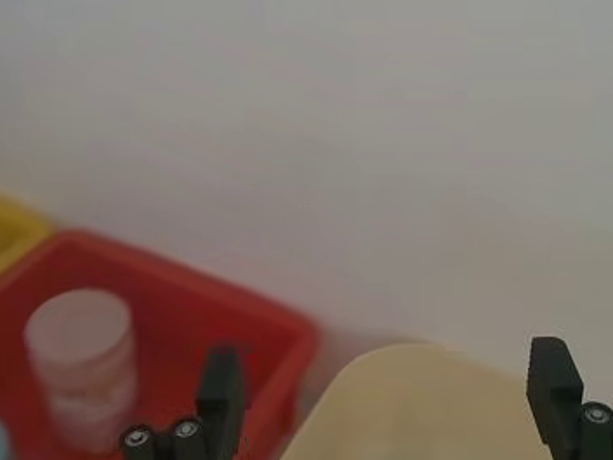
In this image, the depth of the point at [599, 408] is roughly 14.9 cm.
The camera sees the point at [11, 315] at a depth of 40.0 cm.
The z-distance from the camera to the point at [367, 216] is 34.2 cm.
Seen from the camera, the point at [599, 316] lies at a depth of 31.3 cm.
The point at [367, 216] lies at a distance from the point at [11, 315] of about 21.3 cm.
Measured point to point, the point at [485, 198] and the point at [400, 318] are 9.3 cm apart.
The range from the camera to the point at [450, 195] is 31.4 cm.
